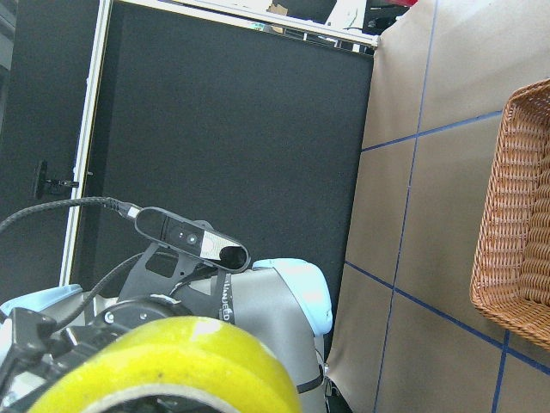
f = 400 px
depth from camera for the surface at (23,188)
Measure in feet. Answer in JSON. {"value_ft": 4.1}
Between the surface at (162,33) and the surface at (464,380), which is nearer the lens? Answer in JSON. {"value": "surface at (464,380)"}
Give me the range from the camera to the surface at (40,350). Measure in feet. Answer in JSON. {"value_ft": 0.9}
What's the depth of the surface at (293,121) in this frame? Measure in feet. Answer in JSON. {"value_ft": 4.6}
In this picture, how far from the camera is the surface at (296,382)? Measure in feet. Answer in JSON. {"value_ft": 1.3}
